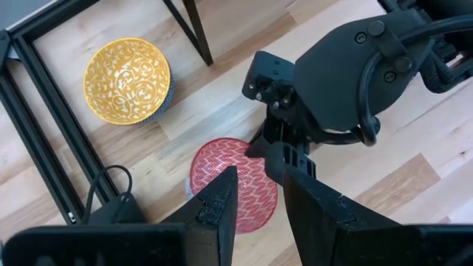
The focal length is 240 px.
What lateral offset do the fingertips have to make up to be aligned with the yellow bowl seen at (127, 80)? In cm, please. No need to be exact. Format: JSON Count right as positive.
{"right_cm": -18}
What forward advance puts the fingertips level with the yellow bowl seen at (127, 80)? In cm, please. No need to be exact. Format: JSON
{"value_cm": 28}
